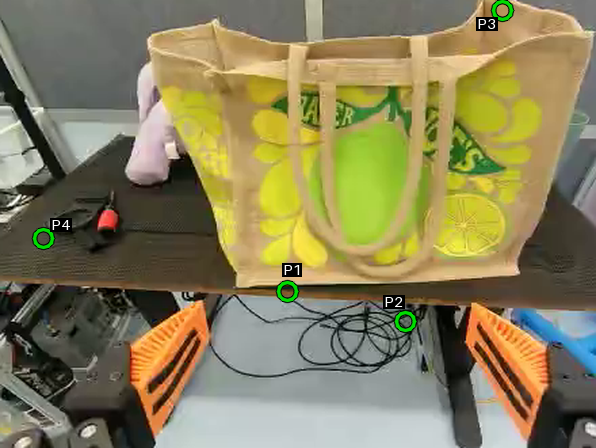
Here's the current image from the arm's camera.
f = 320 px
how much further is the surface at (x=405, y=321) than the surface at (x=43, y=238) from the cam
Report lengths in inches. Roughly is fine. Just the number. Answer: 18
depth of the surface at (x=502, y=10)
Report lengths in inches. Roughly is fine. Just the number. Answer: 14
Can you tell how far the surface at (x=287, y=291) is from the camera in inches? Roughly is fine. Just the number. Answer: 17
